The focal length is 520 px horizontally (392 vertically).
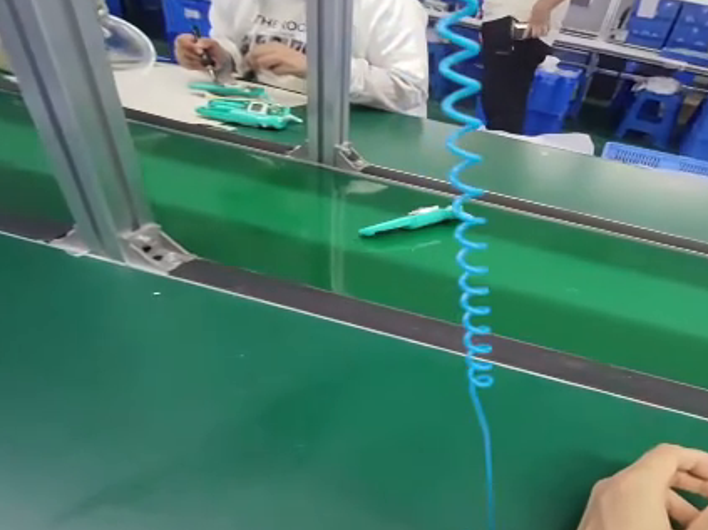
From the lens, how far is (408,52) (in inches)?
39.68

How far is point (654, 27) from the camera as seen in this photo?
4.706 metres

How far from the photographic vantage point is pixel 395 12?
96.2 cm

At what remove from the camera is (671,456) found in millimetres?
268

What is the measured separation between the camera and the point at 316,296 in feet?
1.658

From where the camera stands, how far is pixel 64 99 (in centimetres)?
42.2

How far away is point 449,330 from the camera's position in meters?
0.449

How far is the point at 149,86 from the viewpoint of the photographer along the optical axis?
1.012m
